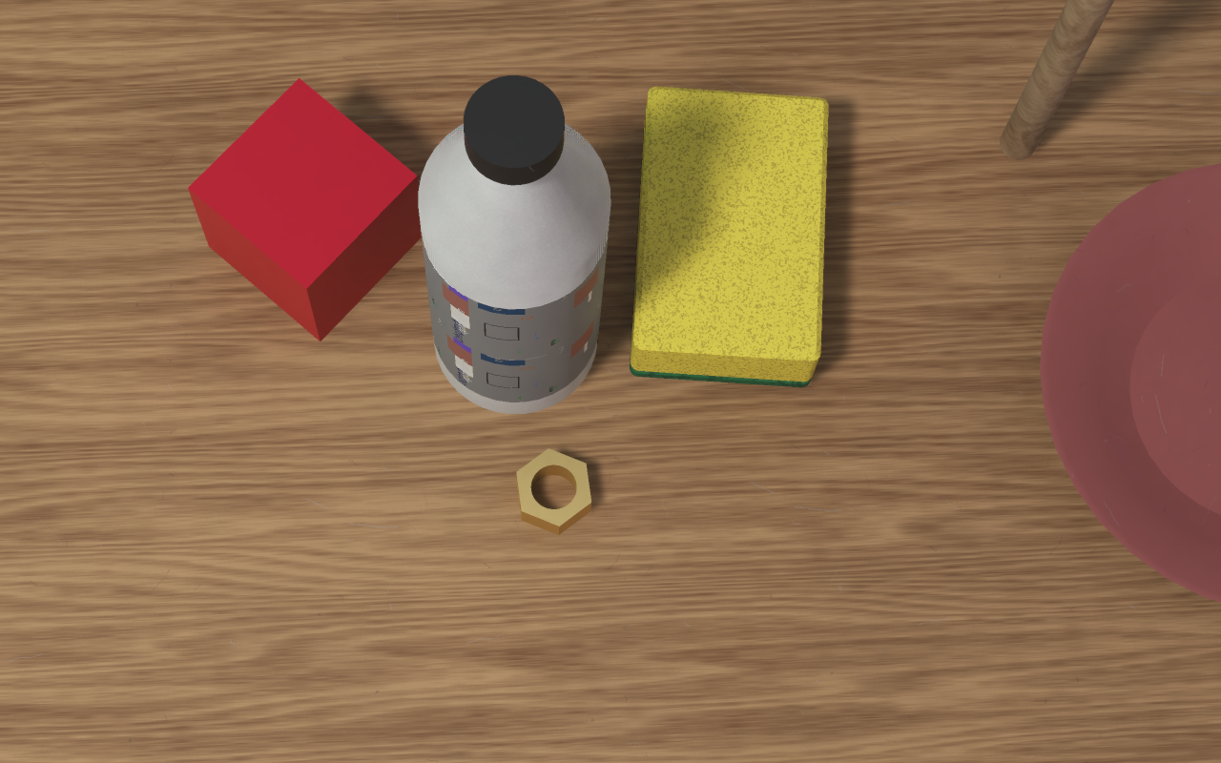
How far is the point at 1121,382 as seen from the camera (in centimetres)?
85.3

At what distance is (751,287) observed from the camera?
829 mm

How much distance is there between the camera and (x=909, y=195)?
2.887 ft

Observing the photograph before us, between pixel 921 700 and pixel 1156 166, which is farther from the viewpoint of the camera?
pixel 1156 166

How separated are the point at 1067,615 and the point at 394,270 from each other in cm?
28.2

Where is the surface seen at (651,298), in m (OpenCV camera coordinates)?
(0.015, -0.030, 0.826)

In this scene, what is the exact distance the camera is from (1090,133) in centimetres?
89.1

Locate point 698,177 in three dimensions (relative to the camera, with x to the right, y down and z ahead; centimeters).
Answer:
(3.3, -7.5, 84.2)

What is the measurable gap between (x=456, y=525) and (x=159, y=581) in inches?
4.29

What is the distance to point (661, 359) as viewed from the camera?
83.1cm

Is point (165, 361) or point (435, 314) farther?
point (165, 361)

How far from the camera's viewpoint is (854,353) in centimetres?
85.9

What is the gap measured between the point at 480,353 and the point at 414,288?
3.31 inches

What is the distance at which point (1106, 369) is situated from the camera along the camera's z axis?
0.852 m

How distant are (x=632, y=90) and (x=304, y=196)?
151 mm

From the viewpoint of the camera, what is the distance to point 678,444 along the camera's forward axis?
33.29 inches
